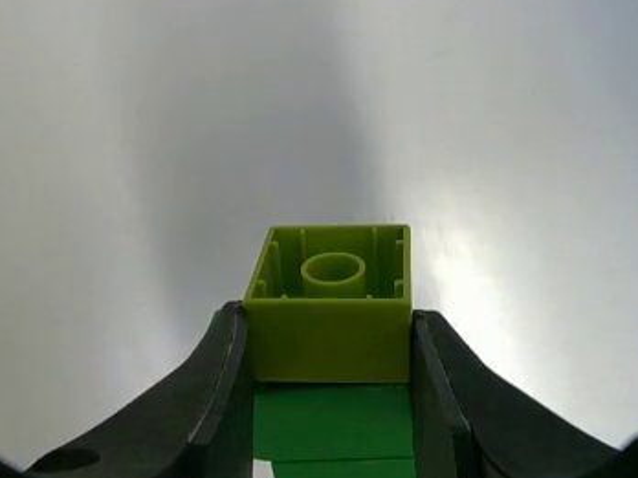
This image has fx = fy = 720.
Do you think the green brick @ <340, 453> or the point at <162, 209> is closer to the camera? Answer: the green brick @ <340, 453>
I want to know how far the lime brick @ <330, 308> is from the camera. Roughly is fine. Answer: roughly 0.13 meters
How much distance separates the camera from the point at <32, 433>? Roughly is fine. Answer: roughly 0.28 meters
please estimate depth for the point at <288, 315>
Roughly is fine. Answer: roughly 0.13 meters
how far is it the green brick @ <340, 453> to the lime brick @ <330, 308>
Roughly is fine. Answer: roughly 0.03 meters
Depth estimate for the point at <110, 21>, please. Roughly is fine. Answer: roughly 0.27 meters
What's the camera depth reading for the point at <431, 151>? Roughly is fine. Answer: roughly 0.27 meters
